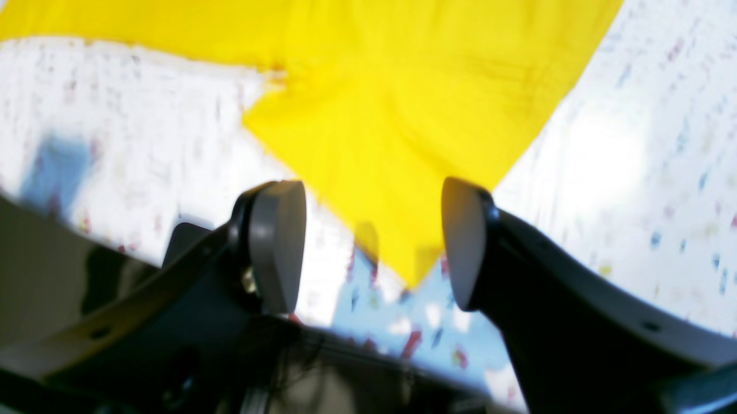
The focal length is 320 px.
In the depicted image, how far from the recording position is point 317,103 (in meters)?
0.28

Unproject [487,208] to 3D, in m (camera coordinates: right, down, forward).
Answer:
(0.032, 0.000, 0.084)

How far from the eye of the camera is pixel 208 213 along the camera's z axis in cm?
26.0

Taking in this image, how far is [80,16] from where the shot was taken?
0.31 m

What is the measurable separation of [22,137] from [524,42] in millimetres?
467

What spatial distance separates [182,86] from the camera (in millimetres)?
289

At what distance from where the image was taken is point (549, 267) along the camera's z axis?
6.6 cm

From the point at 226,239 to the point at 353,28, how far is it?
0.28m

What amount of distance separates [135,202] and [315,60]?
199 mm

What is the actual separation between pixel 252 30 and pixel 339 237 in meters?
0.21

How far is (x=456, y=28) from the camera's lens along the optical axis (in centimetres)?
28.6

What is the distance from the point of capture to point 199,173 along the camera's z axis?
0.888ft

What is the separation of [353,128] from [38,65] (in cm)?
31.9

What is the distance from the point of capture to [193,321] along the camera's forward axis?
6.6cm

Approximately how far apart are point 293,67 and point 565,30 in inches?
9.68

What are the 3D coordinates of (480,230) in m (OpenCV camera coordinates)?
(0.030, 0.006, 0.085)

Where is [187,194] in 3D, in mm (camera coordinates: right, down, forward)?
(-153, -11, 267)

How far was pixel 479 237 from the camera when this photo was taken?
0.279 feet

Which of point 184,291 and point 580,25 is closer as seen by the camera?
point 184,291

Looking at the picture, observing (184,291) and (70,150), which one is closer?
(184,291)

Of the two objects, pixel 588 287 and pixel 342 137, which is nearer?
pixel 588 287
